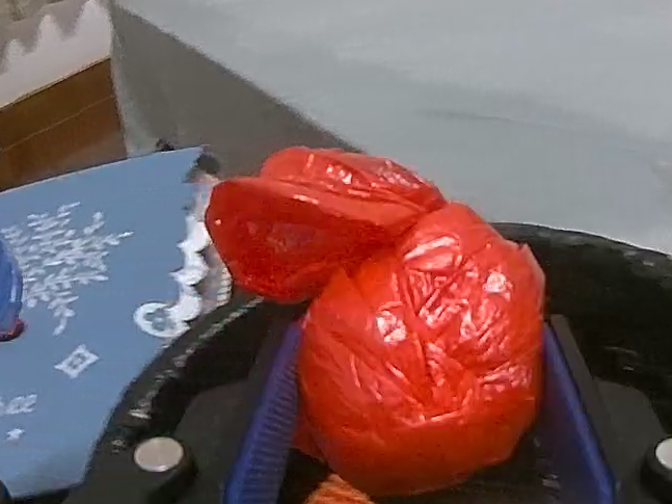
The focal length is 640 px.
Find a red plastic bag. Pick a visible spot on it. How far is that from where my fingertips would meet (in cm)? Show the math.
Where the fingertips would meet: at (427, 357), depth ≈ 12.9 cm
Red plastic bag: at (420, 364), depth ≈ 10.2 cm
Forward = object depth − fingertip depth = 10.2 − 12.9 = -2.7 cm
Right of the fingertips ≈ -0.1 cm
Down from the fingertips ≈ -0.6 cm
Straight-line distance = √(forward² + right² + down²) = √((-2.7)² + (-0.1)² + (-0.6)²) = 2.8 cm
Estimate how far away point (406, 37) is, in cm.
83.1
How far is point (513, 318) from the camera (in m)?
0.110
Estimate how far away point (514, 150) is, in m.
0.573
